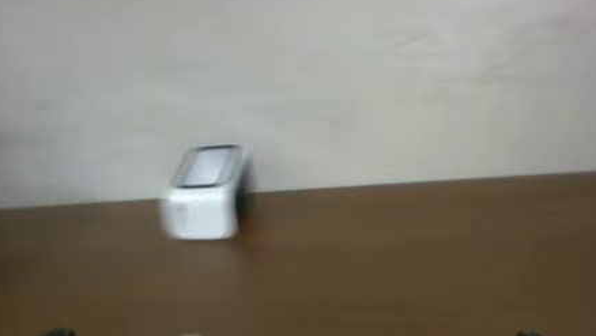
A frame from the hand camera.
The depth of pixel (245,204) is 61.6cm.
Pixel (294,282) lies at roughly 45.0cm from the camera.
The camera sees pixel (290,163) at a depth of 66.1cm.
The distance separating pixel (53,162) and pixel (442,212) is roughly 62.7cm.
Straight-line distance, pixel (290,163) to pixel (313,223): 12.9cm.
